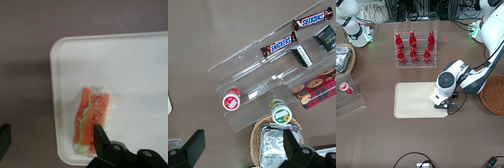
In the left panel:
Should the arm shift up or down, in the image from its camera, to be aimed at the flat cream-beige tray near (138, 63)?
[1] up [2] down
1

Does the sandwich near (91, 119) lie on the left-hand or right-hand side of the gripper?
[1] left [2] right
2

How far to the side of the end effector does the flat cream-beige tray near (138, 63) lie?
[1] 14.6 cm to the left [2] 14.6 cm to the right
2

